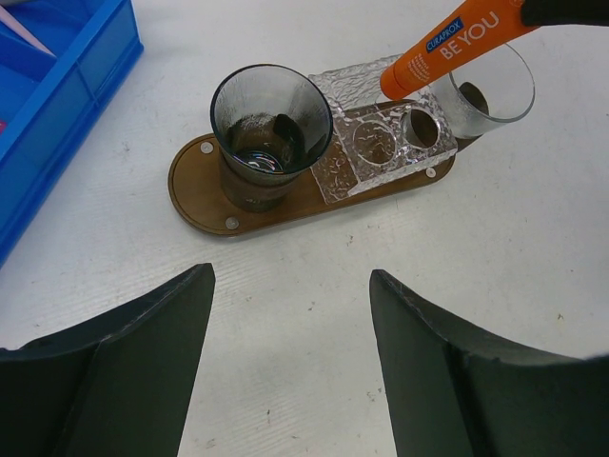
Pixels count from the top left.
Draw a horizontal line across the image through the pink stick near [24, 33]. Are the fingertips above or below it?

Below.

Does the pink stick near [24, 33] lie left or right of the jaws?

left

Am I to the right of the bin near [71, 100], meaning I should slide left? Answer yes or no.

Yes.

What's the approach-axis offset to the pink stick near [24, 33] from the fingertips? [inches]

10.8

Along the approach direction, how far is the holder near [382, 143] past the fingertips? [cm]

16.6

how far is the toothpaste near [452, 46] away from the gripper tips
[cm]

20.2

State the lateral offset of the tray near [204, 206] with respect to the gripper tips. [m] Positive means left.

0.085

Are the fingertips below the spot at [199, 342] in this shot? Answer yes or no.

No.

